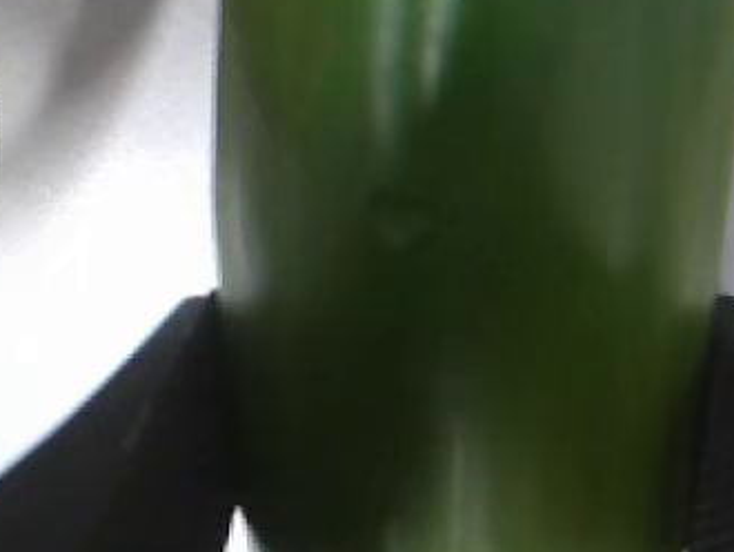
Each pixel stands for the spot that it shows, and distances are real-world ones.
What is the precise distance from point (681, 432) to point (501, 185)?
35mm

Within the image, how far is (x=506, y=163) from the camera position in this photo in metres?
0.086

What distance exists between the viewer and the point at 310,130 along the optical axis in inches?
3.55

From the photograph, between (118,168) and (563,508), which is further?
(118,168)

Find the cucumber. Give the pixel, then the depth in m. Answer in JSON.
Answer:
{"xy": [477, 52], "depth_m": 0.082}

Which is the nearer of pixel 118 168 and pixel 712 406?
pixel 712 406

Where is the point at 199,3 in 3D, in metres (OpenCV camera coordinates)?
(-0.021, -0.033, 0.133)

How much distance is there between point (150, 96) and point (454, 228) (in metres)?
0.067

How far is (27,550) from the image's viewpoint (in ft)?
0.256

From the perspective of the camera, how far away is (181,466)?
0.098 metres

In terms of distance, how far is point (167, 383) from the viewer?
0.327ft

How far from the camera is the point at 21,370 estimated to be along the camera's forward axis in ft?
0.571

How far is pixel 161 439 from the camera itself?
0.093 meters

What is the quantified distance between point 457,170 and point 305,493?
3.5 centimetres

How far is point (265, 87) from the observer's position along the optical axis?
93mm

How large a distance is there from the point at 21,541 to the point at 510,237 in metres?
0.041

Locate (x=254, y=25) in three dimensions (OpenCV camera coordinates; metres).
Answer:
(-0.010, -0.021, 0.092)
